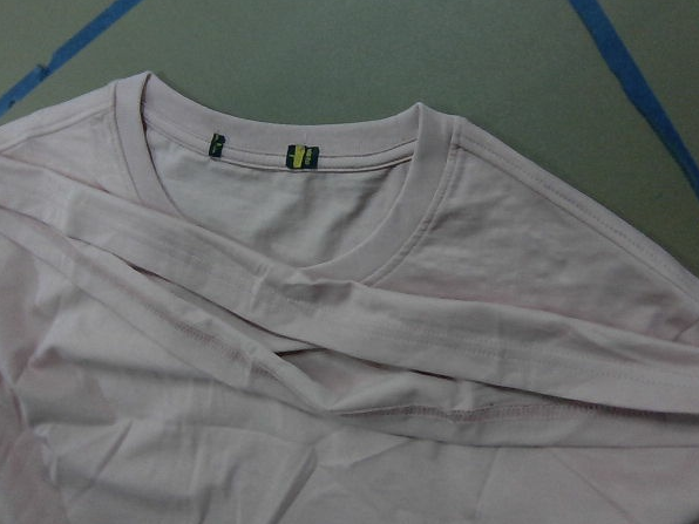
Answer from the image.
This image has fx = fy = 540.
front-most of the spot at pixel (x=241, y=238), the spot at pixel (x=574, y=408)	the spot at pixel (x=574, y=408)
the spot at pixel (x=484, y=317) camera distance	26.0 centimeters
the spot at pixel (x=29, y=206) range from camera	33.0 centimeters
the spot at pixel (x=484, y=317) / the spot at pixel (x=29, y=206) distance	27.5 centimeters
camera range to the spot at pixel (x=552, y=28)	24.5 centimeters
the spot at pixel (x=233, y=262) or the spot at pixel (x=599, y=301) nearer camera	the spot at pixel (x=599, y=301)
